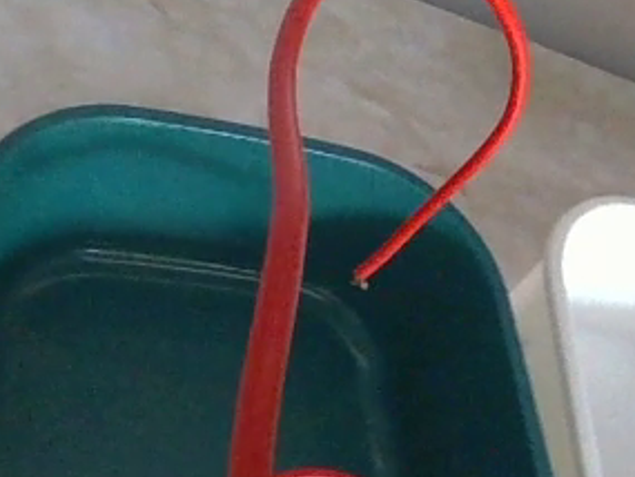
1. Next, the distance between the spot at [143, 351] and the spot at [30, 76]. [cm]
12.3 cm
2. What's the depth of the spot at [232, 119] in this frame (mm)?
366 mm
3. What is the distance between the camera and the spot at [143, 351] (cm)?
28.4 cm
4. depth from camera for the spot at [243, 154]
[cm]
27.4 cm
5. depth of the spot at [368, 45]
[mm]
430 mm
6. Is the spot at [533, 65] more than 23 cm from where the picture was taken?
yes
